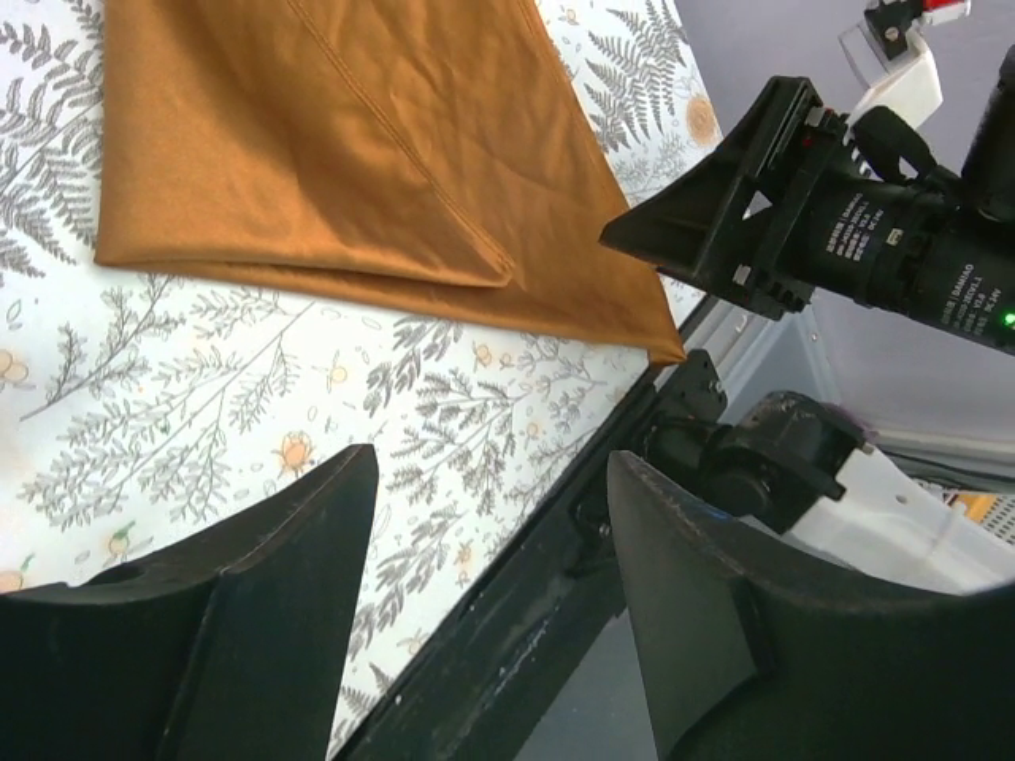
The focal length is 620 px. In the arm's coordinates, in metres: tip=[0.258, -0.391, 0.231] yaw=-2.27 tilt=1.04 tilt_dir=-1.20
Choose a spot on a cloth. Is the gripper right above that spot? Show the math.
Cloth: pixel (397, 154)
Where the gripper would land: (229, 415)
Error right in the image ~ 0.087 m
Error up in the image ~ 0.145 m
Image right, in the arm's axes = (cos(yaw), sin(yaw)) = (cos(-2.27), sin(-2.27)) = (-0.644, -0.765)
Image up, in the arm's axes = (-sin(yaw), cos(yaw)) = (0.765, -0.644)
Move = error right * image right + error up * image up = 0.087 * (-0.644, -0.765) + 0.145 * (0.765, -0.644) = (0.055, -0.160) m
Target = tip + move = (0.258, -0.391) + (0.055, -0.160) = (0.313, -0.551) m
Length of the move = sqrt(0.055**2 + (-0.160)**2) = 0.169 m
Lined up (within 0.02 m)? 0.169 >= 0.02, so no
